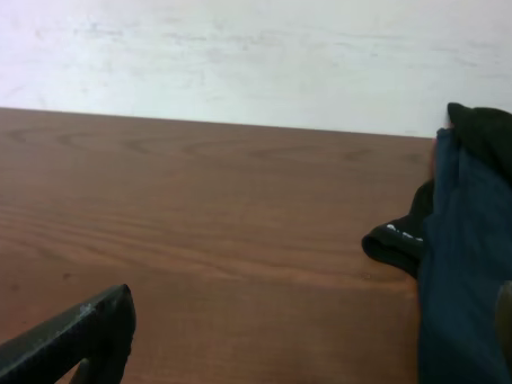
> Sweeping your eyes across from the left edge, would the dark fabric at <480, 238> be seen before or after the midpoint?
after
> Rotating the image by a half turn, which half holds the dark cloth at <394, 248>, left or right?
left
> In a 1x2 grid whose cells are indexed by decreasing x, which cell contains the dark cloth at <394, 248>, column 1 or column 0?
column 0
